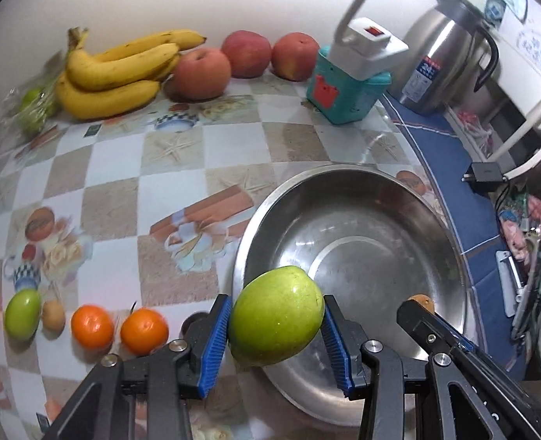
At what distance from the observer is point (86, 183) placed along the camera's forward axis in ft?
0.64

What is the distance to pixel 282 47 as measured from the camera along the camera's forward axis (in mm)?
279

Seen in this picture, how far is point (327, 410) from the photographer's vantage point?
132mm

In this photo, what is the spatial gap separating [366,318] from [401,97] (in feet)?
1.30

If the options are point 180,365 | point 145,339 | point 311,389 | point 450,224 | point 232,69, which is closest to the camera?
point 180,365

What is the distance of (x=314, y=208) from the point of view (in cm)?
21.6

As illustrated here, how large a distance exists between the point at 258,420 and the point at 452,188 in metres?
0.39

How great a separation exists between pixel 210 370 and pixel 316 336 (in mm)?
128

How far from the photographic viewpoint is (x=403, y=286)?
0.21 m

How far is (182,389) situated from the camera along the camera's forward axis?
5.7cm

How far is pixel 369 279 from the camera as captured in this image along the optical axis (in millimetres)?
204

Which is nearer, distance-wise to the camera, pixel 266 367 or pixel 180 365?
pixel 180 365

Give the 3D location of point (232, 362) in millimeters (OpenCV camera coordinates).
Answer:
(-29, 107, 157)

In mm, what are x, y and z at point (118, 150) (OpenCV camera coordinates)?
(-165, -78, 215)

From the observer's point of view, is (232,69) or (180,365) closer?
(180,365)

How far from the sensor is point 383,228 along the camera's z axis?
229 millimetres

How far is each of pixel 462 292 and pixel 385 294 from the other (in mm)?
92

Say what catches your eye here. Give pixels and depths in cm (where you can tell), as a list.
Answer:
- teal box (343, 91): 24.1 cm
- steel kettle (448, 63)
- large green fruit (276, 315): 8.9 cm
- small brown fruit (53, 315)
- bananas (113, 67): 19.7 cm
- checkered tablecloth (175, 181): 21.2 cm
